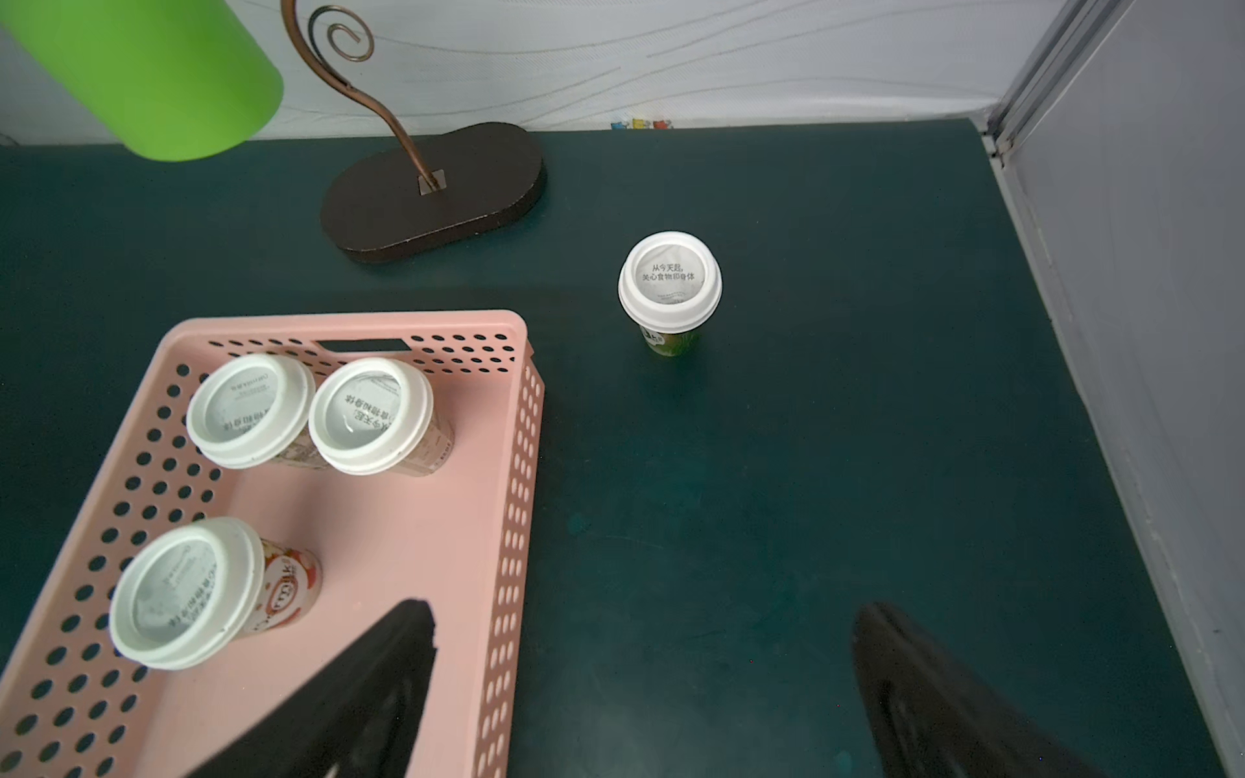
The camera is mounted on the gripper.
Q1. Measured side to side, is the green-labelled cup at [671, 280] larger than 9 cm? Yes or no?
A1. No.

